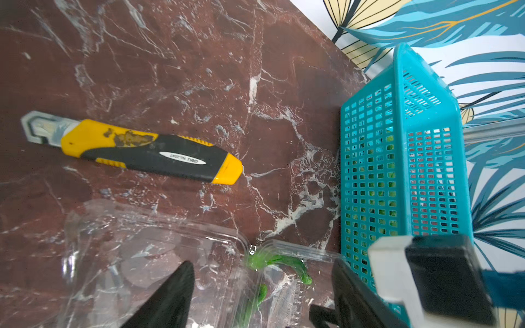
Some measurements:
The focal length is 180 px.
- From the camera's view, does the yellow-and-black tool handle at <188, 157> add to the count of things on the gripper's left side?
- yes
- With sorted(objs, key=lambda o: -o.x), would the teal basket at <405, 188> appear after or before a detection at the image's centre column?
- before
